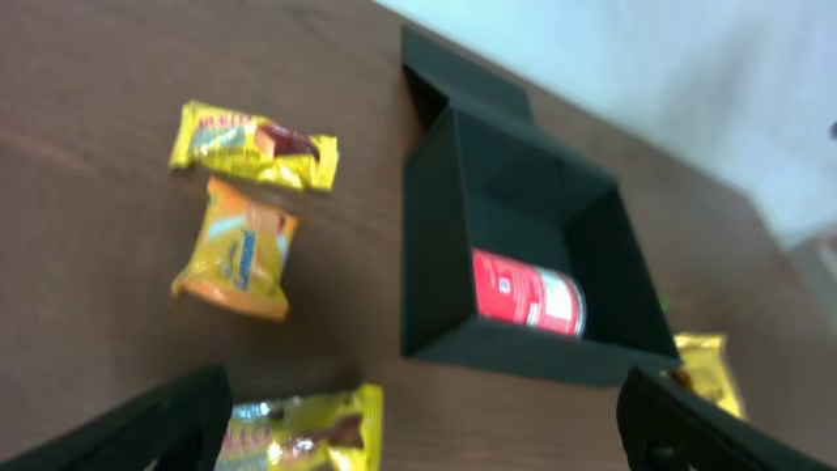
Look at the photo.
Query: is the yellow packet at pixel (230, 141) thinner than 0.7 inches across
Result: no
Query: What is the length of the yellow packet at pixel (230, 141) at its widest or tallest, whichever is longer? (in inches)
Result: 4.0 inches
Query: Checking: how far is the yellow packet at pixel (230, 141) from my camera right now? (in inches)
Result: 10.7 inches
